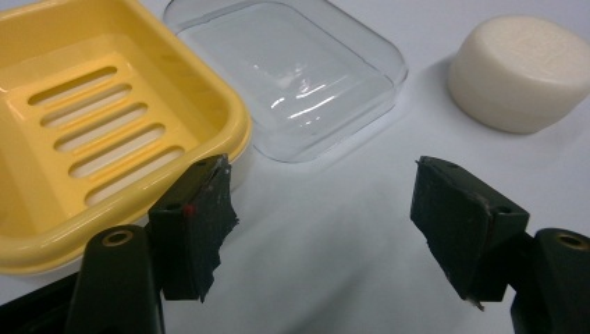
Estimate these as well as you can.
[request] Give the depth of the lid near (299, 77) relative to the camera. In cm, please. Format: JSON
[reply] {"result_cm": 18.0}
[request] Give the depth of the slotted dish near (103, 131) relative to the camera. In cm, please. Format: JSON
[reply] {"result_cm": 14.4}
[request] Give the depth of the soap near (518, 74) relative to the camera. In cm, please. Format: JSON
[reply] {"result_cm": 13.9}
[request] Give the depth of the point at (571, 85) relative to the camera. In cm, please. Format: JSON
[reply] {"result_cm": 13.8}
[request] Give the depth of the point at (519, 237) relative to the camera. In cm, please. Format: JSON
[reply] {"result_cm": 6.6}
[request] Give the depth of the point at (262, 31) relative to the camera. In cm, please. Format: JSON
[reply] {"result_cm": 20.2}
